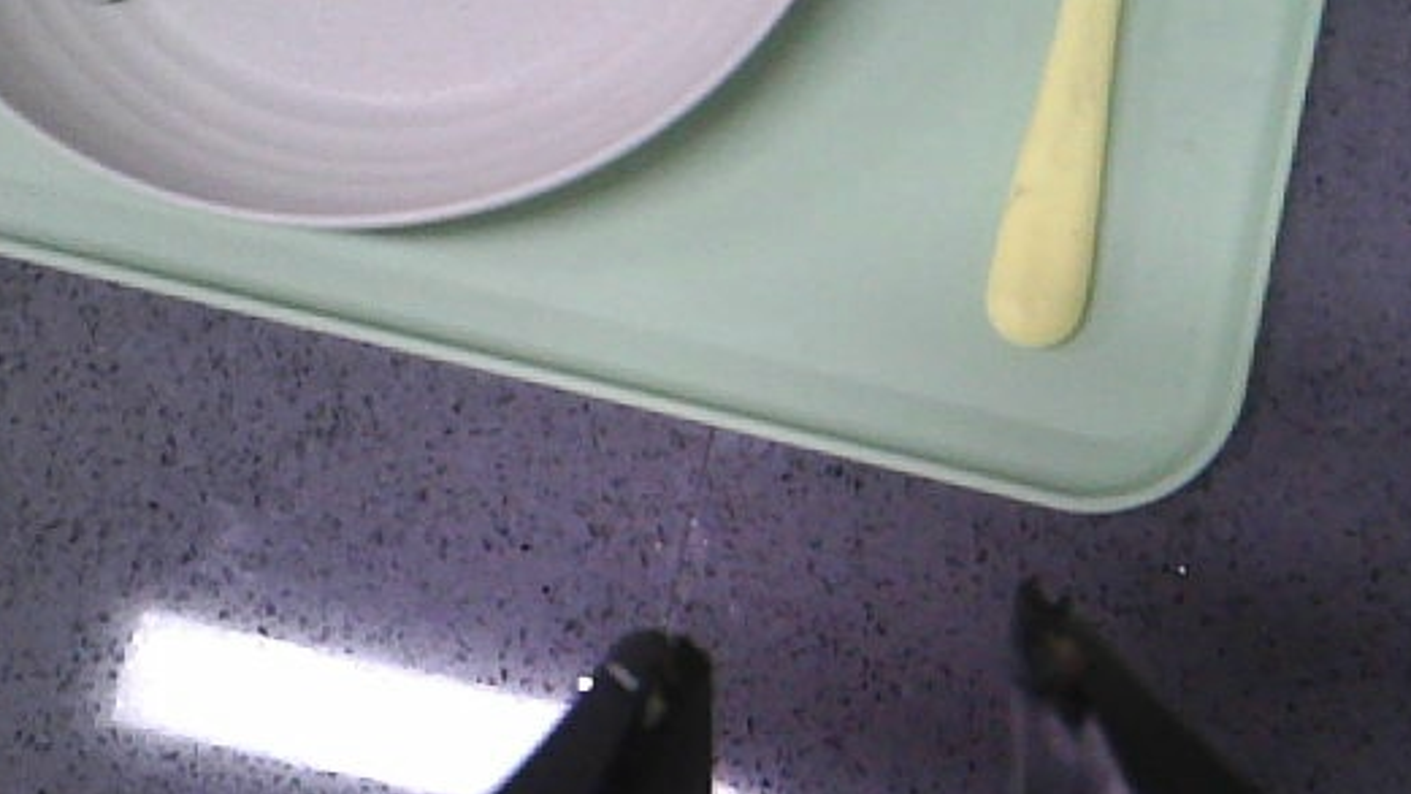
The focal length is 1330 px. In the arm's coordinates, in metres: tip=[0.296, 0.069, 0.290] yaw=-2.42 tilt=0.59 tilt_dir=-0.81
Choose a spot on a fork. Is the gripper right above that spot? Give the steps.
Fork: at (1084, 63)
Spot straight below the gripper: (882, 689)
Gap right in the image ≈ 0.051 m
Gap up in the image ≈ 0.139 m
Image right, in the arm's axes = (cos(yaw), sin(yaw)) = (cos(-2.42), sin(-2.42)) = (-0.751, -0.661)
Image up, in the arm's axes = (-sin(yaw), cos(yaw)) = (0.661, -0.751)
Move = gap right * image right + gap up * image up = 0.051 * (-0.751, -0.661) + 0.139 * (0.661, -0.751) = (0.054, -0.138) m
Goal = tip + move = (0.296, 0.069) + (0.054, -0.138) = (0.350, -0.069) m
Distance to move = sqrt(0.054^2 + (-0.138)^2) = 0.148 m
Lined up (within 0.02 m)? 0.148 >= 0.02, so no
